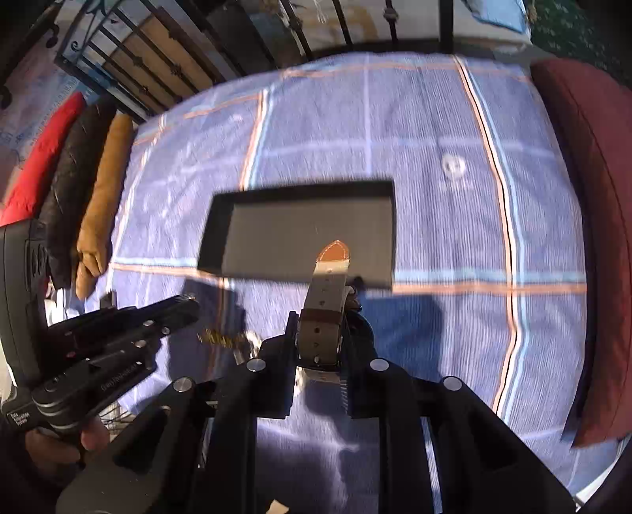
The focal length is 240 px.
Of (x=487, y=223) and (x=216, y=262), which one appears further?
(x=216, y=262)

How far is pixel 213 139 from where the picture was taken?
0.34 meters

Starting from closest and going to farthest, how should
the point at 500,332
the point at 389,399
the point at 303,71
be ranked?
the point at 389,399 < the point at 500,332 < the point at 303,71

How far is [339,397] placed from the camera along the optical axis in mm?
198

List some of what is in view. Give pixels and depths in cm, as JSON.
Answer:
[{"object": "tan strap", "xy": [326, 301], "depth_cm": 9.5}, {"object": "box", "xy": [304, 237], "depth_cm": 25.7}]

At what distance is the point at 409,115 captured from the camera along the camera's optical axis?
252 millimetres

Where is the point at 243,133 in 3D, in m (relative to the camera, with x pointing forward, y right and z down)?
(0.331, -0.112, -0.191)

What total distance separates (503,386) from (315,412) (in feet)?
0.60

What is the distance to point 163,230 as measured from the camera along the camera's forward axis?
0.33 m

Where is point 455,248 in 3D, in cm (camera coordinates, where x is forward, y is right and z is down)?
(20.2, 13.2, -0.7)

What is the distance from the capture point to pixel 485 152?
20.5cm

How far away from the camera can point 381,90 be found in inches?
10.64

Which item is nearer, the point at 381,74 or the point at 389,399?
the point at 389,399

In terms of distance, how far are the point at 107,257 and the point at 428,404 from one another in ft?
1.85

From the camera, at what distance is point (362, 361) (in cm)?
7.7

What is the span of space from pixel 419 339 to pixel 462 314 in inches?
1.76

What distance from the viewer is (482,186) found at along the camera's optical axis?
0.658ft

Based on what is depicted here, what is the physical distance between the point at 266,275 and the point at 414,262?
0.15 m
